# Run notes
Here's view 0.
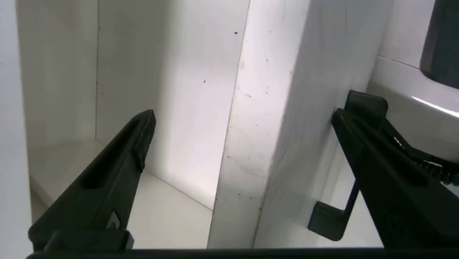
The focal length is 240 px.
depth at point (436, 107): 29 centimeters
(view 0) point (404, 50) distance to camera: 30 centimeters
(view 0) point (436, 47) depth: 28 centimeters
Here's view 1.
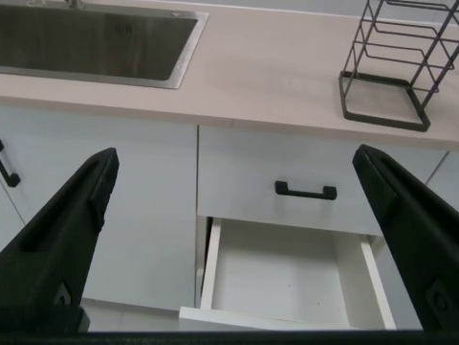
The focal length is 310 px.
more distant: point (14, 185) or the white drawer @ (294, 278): The white drawer @ (294, 278)
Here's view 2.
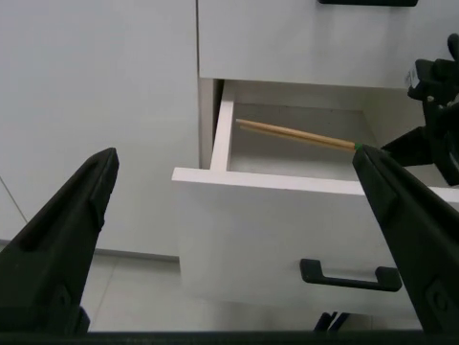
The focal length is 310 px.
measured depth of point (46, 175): 55 centimeters
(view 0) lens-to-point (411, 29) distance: 29 centimeters
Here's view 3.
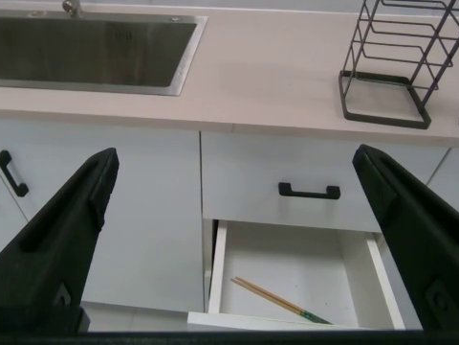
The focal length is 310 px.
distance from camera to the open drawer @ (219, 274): 57 centimeters
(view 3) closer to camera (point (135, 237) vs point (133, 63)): Point (135, 237)
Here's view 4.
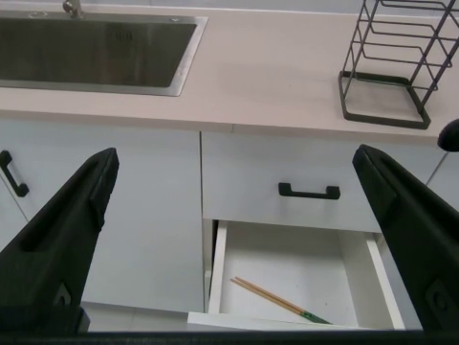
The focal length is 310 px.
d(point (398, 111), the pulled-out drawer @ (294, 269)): 42 centimeters
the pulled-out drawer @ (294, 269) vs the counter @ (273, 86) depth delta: 19 centimeters
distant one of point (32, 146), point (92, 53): Point (92, 53)
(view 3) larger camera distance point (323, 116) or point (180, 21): Point (180, 21)
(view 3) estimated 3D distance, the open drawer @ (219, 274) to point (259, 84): 35 centimeters
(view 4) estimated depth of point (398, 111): 49 centimeters
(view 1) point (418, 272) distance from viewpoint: 9 centimeters
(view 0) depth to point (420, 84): 30 centimeters
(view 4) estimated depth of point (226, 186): 55 centimeters
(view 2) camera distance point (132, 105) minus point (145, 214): -14 centimeters
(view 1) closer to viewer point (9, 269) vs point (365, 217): Point (9, 269)
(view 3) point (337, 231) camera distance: 80 centimeters
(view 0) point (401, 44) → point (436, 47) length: 4 centimeters
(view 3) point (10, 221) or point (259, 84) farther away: Point (10, 221)
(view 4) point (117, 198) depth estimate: 58 centimeters
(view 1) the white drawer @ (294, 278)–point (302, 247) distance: 9 centimeters
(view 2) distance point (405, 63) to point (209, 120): 26 centimeters
